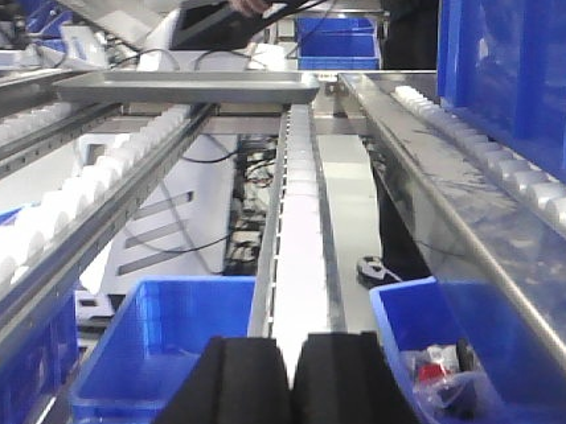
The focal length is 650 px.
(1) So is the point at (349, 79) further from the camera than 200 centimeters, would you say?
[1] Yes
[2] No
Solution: 2
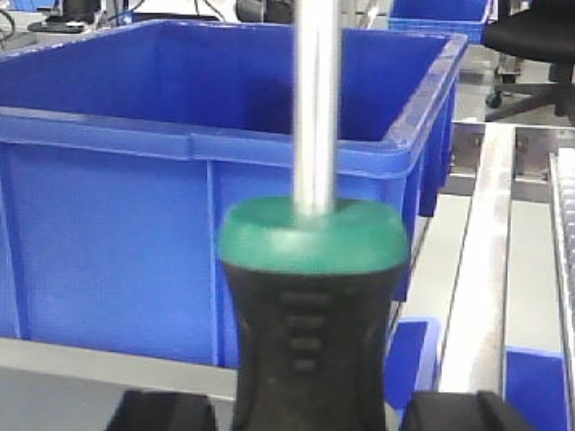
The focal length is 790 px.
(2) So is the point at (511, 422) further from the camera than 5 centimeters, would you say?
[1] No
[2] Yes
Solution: 2
